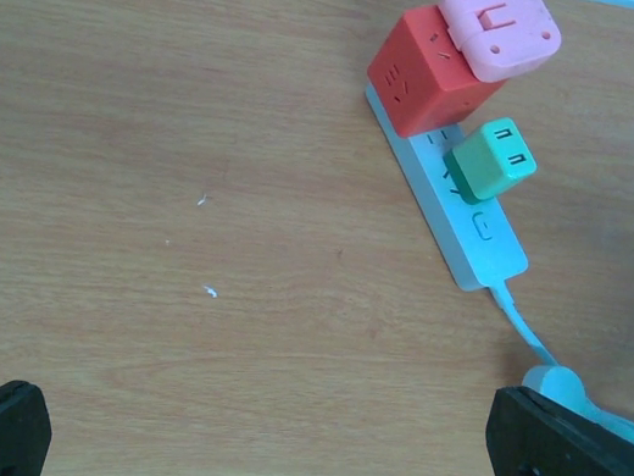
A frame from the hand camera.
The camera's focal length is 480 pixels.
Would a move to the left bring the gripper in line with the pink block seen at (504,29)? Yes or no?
No
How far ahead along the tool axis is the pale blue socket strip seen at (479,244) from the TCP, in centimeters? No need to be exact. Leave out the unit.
22
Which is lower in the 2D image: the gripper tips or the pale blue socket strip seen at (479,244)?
The gripper tips
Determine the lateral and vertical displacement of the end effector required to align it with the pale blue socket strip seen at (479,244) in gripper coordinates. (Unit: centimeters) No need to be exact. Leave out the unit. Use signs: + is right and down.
(+14, +7)
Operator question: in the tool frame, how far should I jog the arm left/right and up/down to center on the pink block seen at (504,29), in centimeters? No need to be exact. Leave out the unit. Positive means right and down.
(+13, -6)
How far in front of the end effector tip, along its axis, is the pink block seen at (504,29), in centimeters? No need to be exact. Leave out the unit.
23
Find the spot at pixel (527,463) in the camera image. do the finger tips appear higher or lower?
Higher
